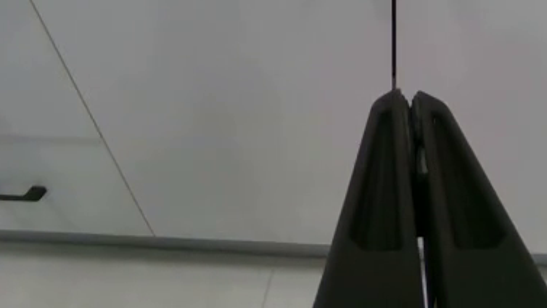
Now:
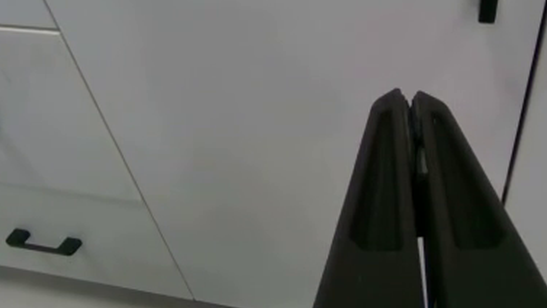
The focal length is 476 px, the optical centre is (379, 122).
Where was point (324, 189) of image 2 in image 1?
[252, 104]
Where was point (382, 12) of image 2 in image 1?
out of view
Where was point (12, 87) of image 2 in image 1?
out of view
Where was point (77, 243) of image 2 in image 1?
[42, 190]
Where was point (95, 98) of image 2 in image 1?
[53, 40]
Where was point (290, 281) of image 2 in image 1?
[235, 200]
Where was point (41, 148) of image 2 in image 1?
[5, 95]
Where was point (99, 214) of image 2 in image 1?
[61, 156]
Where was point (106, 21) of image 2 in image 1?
out of view
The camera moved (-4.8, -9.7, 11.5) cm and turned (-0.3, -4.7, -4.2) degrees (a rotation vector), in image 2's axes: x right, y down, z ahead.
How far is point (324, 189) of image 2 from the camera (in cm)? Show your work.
Same point in image 1: (252, 104)
Lens distortion: small
Without the rotation = (252, 104) rotated by (0.3, 4.7, 4.2) degrees = (295, 94)
Shift in y = 94 - 189 = -95 px
Pixels from centre = 94 - 122 = -28 px
Depth = (focal length * move down - pixels from centre * move ahead) / shift = (476 * (-9.7) - (-28) * 11.5) / (-95) = (-4617.2 - (-322)) / (-95) = -4295.2 / (-95) = 45.2 cm
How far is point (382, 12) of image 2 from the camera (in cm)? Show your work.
Same point in image 1: out of view, so can't triangulate
Estimated depth ~ 32.4 cm
